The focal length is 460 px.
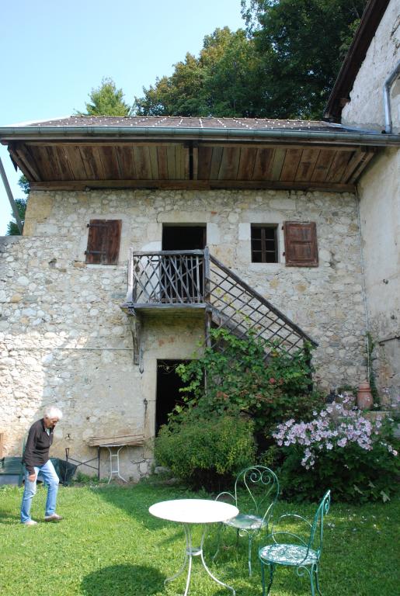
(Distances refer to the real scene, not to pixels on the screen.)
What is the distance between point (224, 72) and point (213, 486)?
47.6ft

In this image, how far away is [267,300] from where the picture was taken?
7961mm

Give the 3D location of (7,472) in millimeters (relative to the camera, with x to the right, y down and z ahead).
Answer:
(-2905, 2630, 6863)

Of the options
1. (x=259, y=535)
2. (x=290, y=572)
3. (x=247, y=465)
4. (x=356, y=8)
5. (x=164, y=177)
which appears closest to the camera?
(x=290, y=572)

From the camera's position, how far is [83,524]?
4734mm

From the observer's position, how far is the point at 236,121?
917 cm

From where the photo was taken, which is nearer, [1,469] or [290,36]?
[1,469]

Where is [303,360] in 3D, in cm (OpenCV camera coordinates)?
(161, 98, 711)

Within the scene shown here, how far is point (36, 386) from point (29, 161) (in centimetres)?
397

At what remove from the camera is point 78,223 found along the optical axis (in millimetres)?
8469

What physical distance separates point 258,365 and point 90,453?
3.09 meters

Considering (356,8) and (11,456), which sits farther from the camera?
(356,8)

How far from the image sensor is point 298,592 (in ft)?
10.8

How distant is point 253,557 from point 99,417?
4.27 metres

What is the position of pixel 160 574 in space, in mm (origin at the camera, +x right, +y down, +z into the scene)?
(-309, 2161, 3551)

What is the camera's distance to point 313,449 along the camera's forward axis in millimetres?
5449

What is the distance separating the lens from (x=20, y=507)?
5.56 metres

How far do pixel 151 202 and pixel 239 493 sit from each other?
5.32m

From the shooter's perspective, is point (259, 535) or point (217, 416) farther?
point (217, 416)

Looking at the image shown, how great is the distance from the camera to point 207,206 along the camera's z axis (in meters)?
8.57

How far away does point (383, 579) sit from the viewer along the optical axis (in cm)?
350

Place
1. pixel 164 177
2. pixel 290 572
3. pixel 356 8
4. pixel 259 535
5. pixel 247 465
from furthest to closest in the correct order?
1. pixel 356 8
2. pixel 164 177
3. pixel 247 465
4. pixel 259 535
5. pixel 290 572

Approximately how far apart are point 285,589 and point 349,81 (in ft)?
31.9
